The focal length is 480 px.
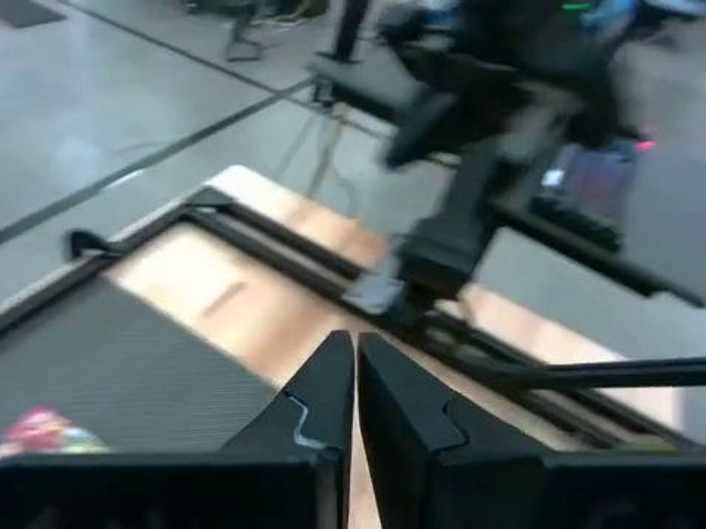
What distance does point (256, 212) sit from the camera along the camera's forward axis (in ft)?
2.428

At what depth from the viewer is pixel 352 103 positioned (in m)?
0.916

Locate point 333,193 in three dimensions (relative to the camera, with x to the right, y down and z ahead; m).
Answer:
(-0.105, -0.358, 2.402)

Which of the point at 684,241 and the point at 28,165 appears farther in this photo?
the point at 28,165

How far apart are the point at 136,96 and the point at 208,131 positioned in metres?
0.540

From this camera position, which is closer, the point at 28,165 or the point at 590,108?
the point at 590,108

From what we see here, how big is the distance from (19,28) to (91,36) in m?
0.449

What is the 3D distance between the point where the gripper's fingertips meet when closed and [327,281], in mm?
553

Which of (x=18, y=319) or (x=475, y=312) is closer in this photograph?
(x=18, y=319)

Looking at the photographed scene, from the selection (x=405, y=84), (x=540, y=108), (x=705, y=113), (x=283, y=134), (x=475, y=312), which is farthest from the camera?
(x=705, y=113)

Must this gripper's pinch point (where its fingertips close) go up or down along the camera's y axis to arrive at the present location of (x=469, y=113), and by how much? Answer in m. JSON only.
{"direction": "up", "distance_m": 0.110}

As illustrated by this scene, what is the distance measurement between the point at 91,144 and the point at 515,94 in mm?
2466

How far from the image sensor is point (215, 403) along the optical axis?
0.502m

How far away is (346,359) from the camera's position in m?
0.089

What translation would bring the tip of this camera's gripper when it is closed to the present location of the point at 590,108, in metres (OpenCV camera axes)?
(0.117, -0.098, 0.137)

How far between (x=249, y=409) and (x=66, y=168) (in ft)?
6.795

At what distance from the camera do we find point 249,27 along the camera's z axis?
378.5cm

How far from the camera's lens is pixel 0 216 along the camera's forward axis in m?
1.765

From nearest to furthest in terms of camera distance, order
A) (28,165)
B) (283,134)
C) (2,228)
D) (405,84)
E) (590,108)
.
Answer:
(590,108), (405,84), (2,228), (28,165), (283,134)

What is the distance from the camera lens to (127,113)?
2.531 meters

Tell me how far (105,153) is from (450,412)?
8.316ft

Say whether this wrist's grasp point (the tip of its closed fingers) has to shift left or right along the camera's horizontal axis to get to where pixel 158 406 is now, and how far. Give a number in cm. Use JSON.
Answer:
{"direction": "left", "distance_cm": 20.6}

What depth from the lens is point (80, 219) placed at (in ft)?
6.097

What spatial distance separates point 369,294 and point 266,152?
6.795 feet

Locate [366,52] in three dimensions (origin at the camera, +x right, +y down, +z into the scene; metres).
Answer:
(0.027, -0.439, 0.992)

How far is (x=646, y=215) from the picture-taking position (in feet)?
2.889

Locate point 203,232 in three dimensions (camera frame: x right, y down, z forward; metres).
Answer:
(-0.224, -0.047, 0.697)
